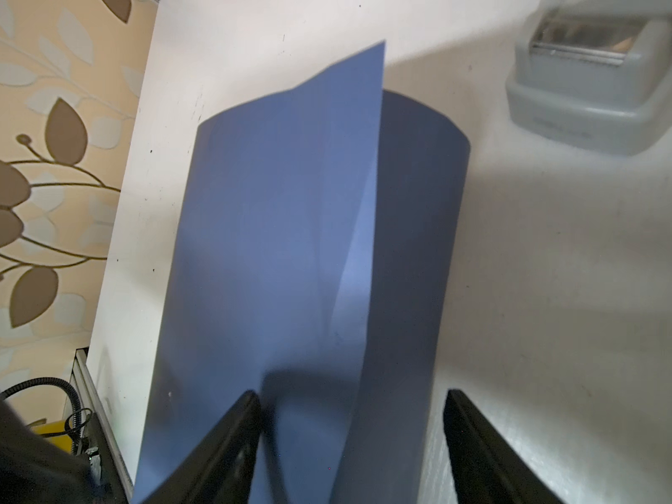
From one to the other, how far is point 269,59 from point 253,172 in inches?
8.50

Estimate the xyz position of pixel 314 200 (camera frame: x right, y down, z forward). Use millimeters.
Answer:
(-6, -14, 82)

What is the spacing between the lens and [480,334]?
0.123 metres

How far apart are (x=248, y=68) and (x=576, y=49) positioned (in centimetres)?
29.6

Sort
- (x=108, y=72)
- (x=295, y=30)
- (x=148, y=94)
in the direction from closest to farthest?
(x=295, y=30) < (x=148, y=94) < (x=108, y=72)

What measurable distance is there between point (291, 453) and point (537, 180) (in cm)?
13.3

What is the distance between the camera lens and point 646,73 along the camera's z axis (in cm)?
6.8

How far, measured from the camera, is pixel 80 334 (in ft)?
2.114

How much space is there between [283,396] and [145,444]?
114 millimetres

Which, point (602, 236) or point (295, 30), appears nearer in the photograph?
point (602, 236)

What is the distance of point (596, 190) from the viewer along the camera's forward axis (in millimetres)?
100

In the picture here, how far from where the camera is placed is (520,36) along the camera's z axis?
8.5 cm

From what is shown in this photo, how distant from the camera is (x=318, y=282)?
0.082 m

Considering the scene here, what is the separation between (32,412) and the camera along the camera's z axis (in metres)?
0.628

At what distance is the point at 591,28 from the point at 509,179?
5.5 centimetres

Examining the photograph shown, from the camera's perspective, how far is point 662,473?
0.275ft

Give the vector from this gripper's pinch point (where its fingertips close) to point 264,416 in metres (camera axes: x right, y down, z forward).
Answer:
(-0.029, 0.003, 0.002)

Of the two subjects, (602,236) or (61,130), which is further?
(61,130)

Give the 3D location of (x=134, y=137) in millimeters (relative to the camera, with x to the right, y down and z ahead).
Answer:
(-386, -207, 566)

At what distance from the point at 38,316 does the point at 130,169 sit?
33.1 cm

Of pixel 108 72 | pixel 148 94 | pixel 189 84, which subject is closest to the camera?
pixel 189 84

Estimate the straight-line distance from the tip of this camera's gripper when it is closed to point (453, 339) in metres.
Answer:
0.062

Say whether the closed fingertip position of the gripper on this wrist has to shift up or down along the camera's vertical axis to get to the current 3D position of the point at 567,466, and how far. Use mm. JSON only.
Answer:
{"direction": "down", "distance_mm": 26}

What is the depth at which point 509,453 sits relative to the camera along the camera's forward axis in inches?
2.73

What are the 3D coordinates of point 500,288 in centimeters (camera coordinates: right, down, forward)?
(7.2, 1.5, 11.9)

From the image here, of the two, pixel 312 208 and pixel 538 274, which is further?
pixel 538 274

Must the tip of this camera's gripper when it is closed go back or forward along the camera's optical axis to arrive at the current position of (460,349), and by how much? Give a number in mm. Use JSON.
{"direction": "forward", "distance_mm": 33}
